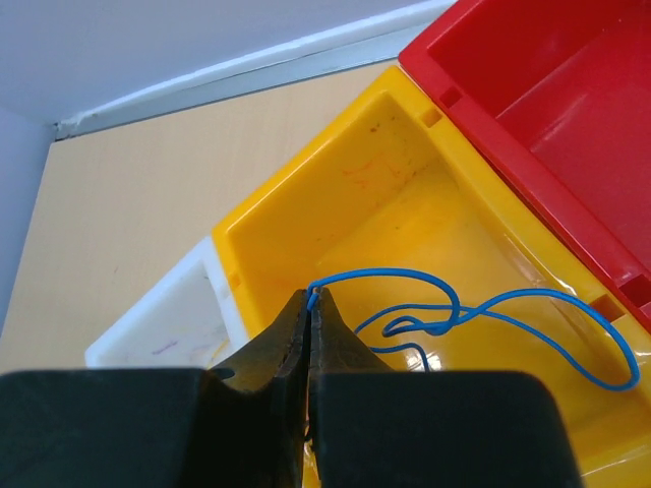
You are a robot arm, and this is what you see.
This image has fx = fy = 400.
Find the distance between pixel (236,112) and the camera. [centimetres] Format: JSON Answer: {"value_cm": 33.8}
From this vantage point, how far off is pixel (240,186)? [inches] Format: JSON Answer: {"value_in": 12.4}
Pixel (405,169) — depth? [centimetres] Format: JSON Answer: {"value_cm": 21.7}
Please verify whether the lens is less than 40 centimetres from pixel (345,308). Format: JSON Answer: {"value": true}
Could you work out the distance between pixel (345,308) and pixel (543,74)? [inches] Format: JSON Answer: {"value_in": 6.3}
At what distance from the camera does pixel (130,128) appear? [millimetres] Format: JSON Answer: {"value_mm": 424}
